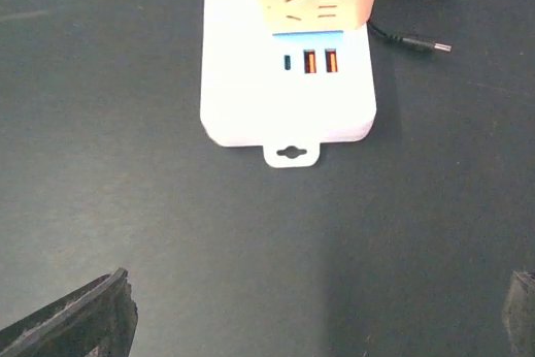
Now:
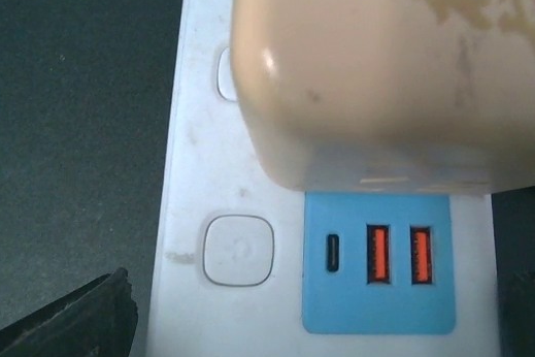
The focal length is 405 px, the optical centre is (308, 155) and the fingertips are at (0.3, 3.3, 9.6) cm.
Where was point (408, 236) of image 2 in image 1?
[324, 53]
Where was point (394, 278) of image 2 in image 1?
[318, 70]
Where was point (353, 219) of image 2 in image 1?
[296, 47]
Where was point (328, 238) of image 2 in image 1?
[285, 57]
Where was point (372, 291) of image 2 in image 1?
[307, 76]
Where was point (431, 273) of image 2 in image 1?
[337, 68]
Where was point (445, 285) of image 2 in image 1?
[343, 71]
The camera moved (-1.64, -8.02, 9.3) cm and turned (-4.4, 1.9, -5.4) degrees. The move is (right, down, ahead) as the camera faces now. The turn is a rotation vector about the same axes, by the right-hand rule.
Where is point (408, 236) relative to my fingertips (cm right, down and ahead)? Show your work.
Match in image 1: (324, 53)
Lens distortion: small
Corrected for the turn = (324, 53) rotated by (4.4, -1.9, 5.4) degrees = (322, 21)
Parallax in y = 21 - 236 = -215 px
Pixels from centre = 21 - 155 = -134 px
Depth = (focal length * move down - pixels from centre * move ahead) / parallax = (405 * (-8.02) - (-134) * 9.3) / (-215) = (-3248.1 - (-1246.2)) / (-215) = -2001.9 / (-215) = 9.3 cm
Right of the camera = (x - centre x) * depth / focal length = (408 - 308) * 9.3 / 405 = 2.3 cm
Down from the camera = (y - centre y) * depth / focal length = (236 - 155) * 9.3 / 405 = 1.9 cm
From the fingertips = (right, down, depth) - fingertips = (2.3, 1.9, 9.3) - (0.3, 3.3, 9.6) = (2.0, -1.4, -0.3) cm
Between the fingers? maybe
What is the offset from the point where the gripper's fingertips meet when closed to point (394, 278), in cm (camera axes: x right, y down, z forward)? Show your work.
Match in image 1: (318, 70)
Lens distortion: small
Corrected for the turn = (318, 70) rotated by (4.4, -1.9, 5.4) degrees = (314, 38)
Parallax in y = 38 - 278 = -240 px
Pixels from centre = 38 - 155 = -117 px
Depth = (focal length * move down - pixels from centre * move ahead) / parallax = (405 * (-8.02) - (-117) * 9.3) / (-240) = (-3248.1 - (-1088.1)) / (-240) = -2160 / (-240) = 9.0 cm
Right of the camera = (x - centre x) * depth / focal length = (394 - 308) * 9.0 / 405 = 1.9 cm
Down from the camera = (y - centre y) * depth / focal length = (278 - 155) * 9.0 / 405 = 2.7 cm
From the fingertips = (right, down, depth) - fingertips = (1.9, 2.7, 9.0) - (0.3, 3.3, 9.6) = (1.6, -0.6, -0.6) cm
Between the fingers? yes
